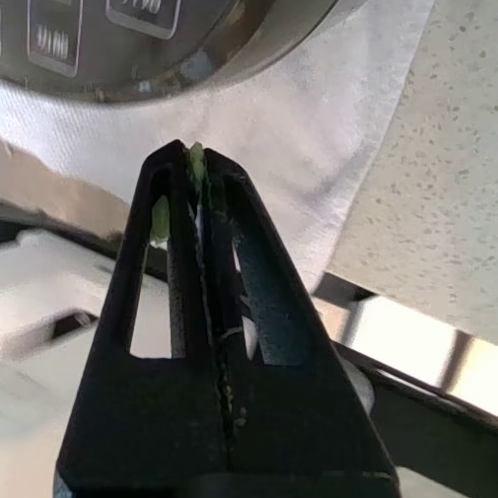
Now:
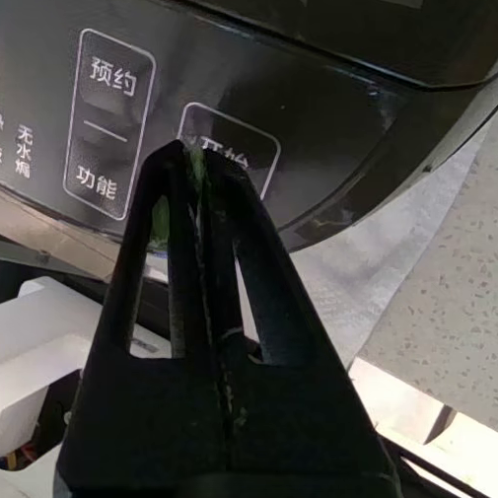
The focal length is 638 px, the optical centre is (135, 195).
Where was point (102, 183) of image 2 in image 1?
[55, 46]
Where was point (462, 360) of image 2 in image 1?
[418, 262]
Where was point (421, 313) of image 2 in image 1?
[378, 221]
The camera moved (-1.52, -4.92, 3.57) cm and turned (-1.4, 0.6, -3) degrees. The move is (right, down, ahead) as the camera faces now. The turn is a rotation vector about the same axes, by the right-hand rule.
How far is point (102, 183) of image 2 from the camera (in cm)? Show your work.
Same point in image 1: (55, 46)
Lens distortion: small
Without the rotation = (55, 46) rotated by (1.4, -0.6, 3) degrees = (56, 25)
Shift in y = 25 - 183 = -158 px
Pixels from centre = 25 - 195 = -170 px
Depth = (focal length · move down - pixels from centre · move ahead) / shift = (638 · (-4.92) - (-170) · 3.57) / (-158) = (-3138.96 - (-606.9)) / (-158) = -2532.06 / (-158) = 16.0 cm
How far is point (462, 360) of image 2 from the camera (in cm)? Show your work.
Same point in image 1: (418, 262)
Lens distortion: small
Without the rotation = (418, 262) rotated by (1.4, -0.6, 3) degrees = (406, 260)
Shift in y = 260 - 360 = -100 px
Pixels from centre = 260 - 195 = 65 px
Depth = (focal length · move down - pixels from centre · move ahead) / shift = (638 · (-4.92) - 65 · 3.57) / (-100) = (-3138.96 - 232.05) / (-100) = -3371.01 / (-100) = 33.7 cm
